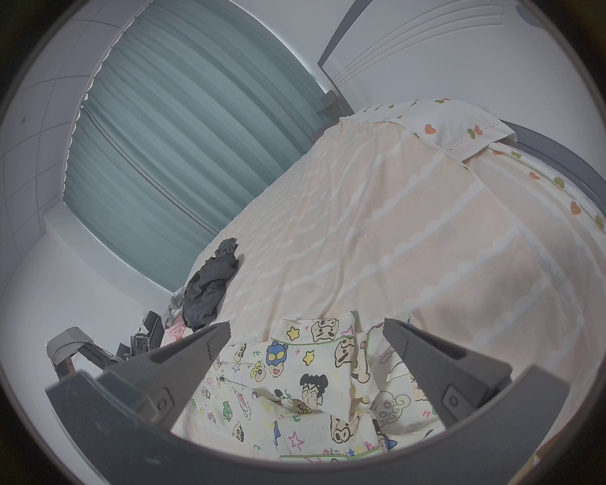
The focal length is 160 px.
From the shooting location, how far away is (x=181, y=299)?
708 mm

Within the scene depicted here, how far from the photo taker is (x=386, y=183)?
26.0 centimetres

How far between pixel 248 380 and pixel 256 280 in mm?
274

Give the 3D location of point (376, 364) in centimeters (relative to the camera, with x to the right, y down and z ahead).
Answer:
(9.0, 14.7, 16.0)

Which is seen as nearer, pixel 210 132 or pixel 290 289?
pixel 290 289

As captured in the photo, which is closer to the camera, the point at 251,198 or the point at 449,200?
the point at 449,200

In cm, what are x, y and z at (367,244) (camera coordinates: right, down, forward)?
(10.8, 0.3, 26.4)

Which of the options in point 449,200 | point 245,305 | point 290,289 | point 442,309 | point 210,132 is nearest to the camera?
point 442,309

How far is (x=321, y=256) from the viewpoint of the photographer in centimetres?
34.2

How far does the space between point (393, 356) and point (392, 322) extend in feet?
0.421

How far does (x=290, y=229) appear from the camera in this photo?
488 millimetres

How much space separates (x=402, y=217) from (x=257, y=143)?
4.710 feet

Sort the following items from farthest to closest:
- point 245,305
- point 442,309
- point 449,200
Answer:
point 245,305
point 449,200
point 442,309

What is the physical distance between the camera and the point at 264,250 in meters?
0.551

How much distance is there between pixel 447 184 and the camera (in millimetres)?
183

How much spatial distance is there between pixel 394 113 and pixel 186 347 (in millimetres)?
577

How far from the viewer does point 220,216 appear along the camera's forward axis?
1644 mm

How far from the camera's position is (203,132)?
3.671 ft

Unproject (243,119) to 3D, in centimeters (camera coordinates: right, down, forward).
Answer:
(-49.9, -103.2, 112.2)

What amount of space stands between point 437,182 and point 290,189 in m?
0.671

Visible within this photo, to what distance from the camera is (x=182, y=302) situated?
69.8cm

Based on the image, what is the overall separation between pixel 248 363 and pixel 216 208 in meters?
1.659

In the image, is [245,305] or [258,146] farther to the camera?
[258,146]
